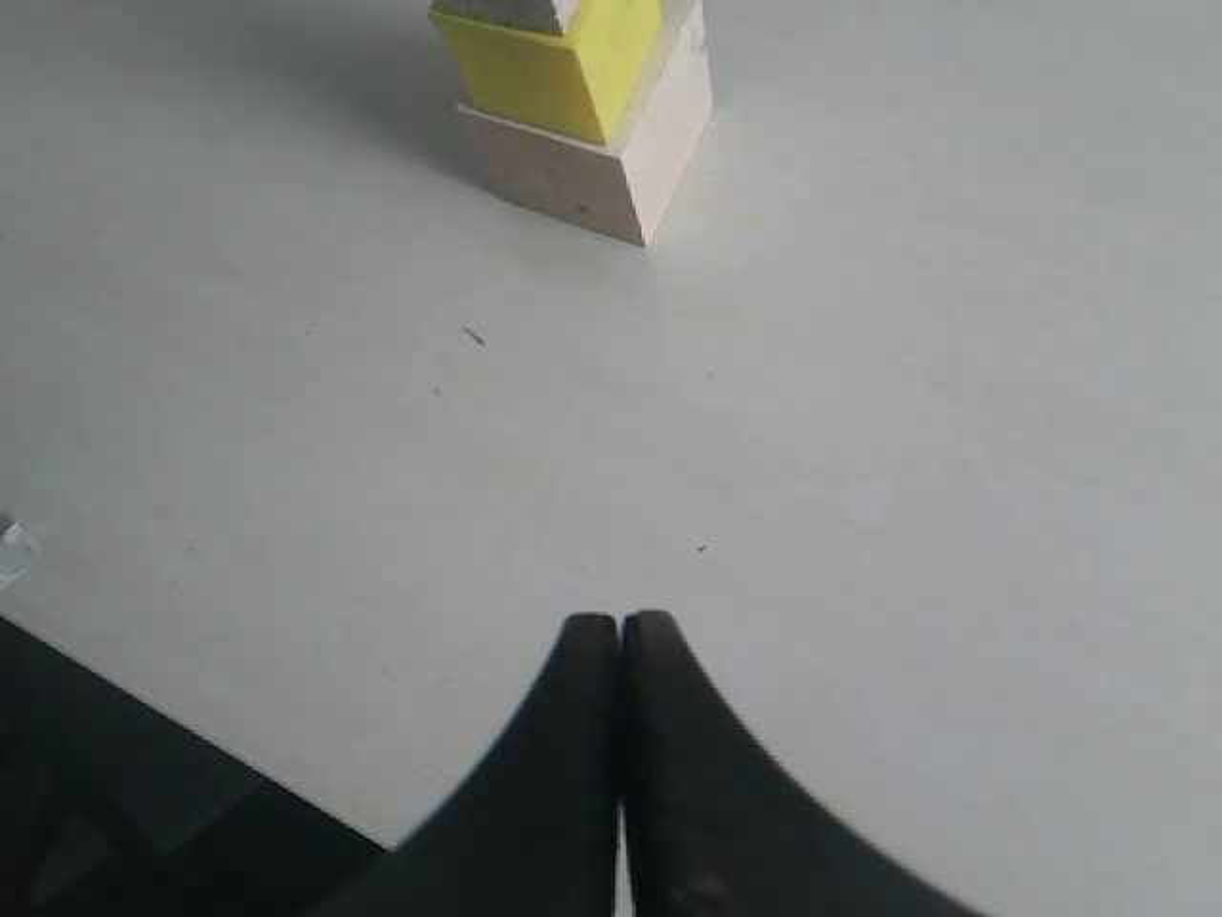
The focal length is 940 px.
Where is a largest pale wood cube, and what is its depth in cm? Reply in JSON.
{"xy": [613, 190], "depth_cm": 40.5}
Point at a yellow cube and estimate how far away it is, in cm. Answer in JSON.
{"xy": [566, 85], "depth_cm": 34.8}
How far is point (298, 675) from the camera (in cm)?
42.2
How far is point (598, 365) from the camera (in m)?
0.437
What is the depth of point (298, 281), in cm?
48.2
